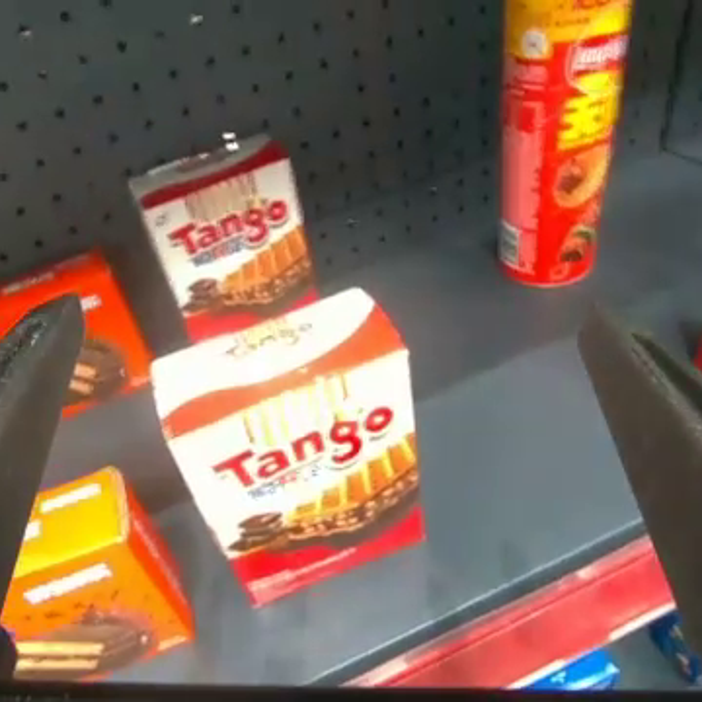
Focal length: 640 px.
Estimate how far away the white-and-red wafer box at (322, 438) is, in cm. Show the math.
Real size ~ 9.9 cm
Endpoints: (189, 489), (412, 405)
Size in the image = sqrt((412 - 189)**2 + (489 - 405)**2) = 238 px
Depth = focal length * real size / size in the image = 640 * 9.9 / 238 = 26.6 cm
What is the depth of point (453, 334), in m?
0.454
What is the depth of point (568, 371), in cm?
40.9
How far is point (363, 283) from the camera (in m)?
0.520
